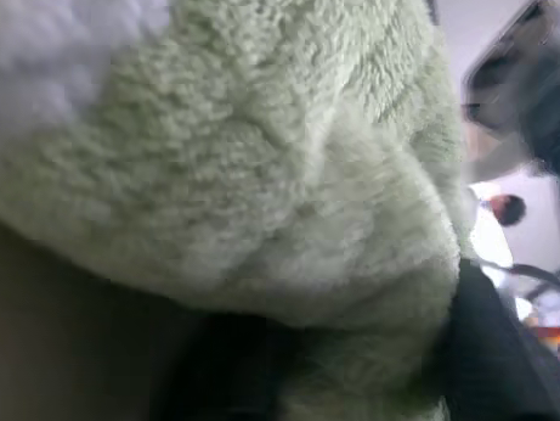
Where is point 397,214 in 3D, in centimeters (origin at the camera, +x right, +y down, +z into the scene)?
(1.5, 0.1, 6.1)

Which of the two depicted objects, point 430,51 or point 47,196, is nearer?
point 47,196

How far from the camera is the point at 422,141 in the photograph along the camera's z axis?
0.262ft

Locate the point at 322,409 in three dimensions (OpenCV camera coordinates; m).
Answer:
(0.007, 0.032, 0.075)

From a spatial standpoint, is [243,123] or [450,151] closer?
[243,123]

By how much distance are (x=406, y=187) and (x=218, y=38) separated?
0.097 ft

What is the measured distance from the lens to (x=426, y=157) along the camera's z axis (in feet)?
0.266

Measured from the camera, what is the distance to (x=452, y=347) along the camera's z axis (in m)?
0.067

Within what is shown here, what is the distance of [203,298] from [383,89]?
0.038m

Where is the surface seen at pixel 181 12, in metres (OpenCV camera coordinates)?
(-0.011, -0.022, 0.054)

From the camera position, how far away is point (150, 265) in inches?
2.19

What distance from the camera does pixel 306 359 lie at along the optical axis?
0.072 metres

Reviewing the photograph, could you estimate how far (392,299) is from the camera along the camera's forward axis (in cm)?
6.5

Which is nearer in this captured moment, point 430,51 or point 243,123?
point 243,123

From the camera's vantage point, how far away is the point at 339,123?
6.0 cm

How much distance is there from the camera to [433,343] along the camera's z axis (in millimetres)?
69

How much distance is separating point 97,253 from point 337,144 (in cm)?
3.1

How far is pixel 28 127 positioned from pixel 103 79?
0.010 metres

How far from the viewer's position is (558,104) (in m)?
0.152

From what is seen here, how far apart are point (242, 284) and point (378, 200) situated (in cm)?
2.0
